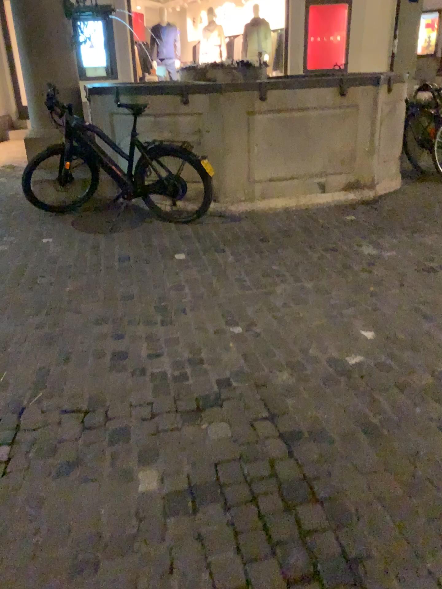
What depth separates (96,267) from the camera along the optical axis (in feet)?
11.4

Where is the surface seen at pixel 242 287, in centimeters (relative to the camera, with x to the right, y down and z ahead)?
(14, 0, 312)

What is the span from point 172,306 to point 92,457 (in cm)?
126

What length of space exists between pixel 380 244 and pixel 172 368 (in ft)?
7.31

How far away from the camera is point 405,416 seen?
6.35 ft

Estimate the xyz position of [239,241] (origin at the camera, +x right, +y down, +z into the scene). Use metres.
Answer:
(0.15, -0.37, 3.85)

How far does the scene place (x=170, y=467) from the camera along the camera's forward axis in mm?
1711

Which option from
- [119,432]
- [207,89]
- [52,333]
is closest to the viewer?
[119,432]

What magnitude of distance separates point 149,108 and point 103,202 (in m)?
1.00

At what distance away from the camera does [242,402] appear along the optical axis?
2.04 m

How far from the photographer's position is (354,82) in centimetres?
428

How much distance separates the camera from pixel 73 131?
4.08m

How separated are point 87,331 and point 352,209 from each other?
289 cm

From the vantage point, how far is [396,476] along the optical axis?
164cm

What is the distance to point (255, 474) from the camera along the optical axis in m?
1.66

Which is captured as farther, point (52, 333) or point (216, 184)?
point (216, 184)

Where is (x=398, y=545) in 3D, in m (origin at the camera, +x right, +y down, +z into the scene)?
(0.51, 0.73, 1.39)

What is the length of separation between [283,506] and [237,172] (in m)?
3.23

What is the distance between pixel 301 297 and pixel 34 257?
2009 mm

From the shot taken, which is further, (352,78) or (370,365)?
(352,78)

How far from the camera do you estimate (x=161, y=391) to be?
7.03 feet

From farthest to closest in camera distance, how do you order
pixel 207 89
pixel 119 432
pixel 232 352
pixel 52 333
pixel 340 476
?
pixel 207 89, pixel 52 333, pixel 232 352, pixel 119 432, pixel 340 476
